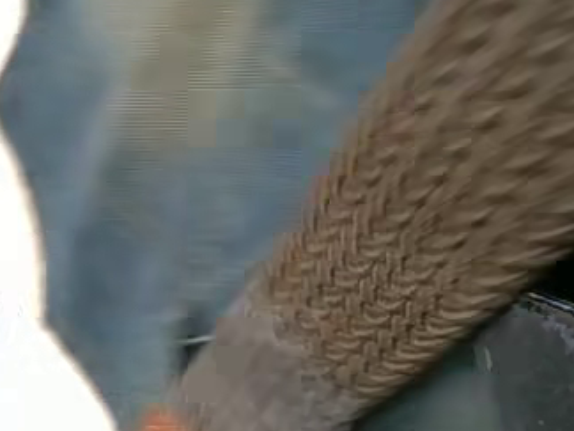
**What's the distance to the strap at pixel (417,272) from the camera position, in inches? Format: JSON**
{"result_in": 3.8}

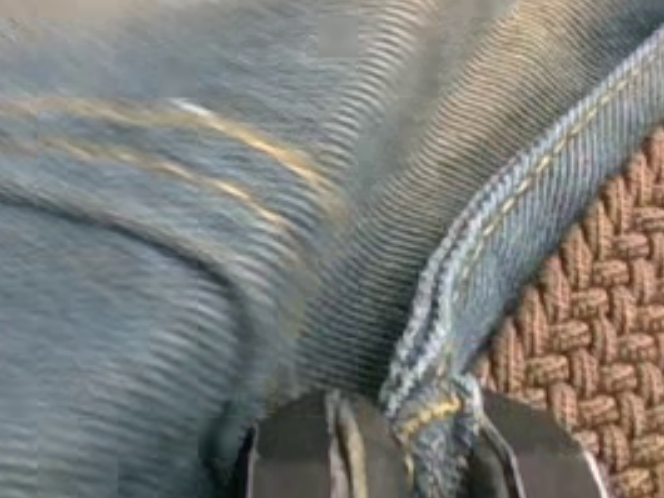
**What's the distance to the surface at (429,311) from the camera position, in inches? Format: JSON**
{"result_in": 3.6}

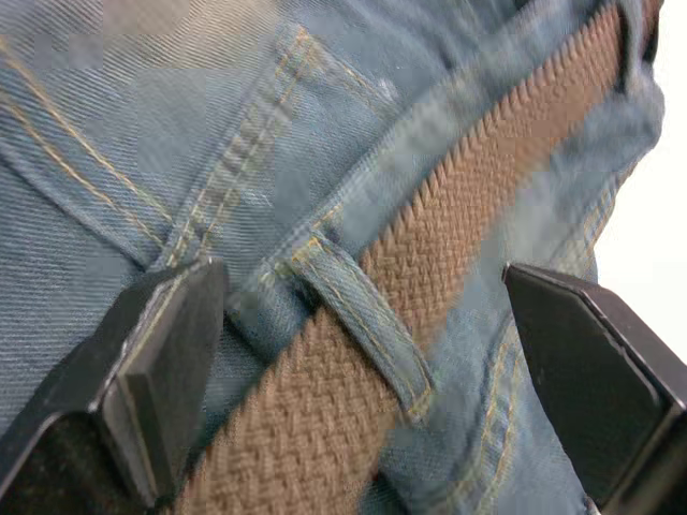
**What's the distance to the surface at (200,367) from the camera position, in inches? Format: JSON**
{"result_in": 3.1}

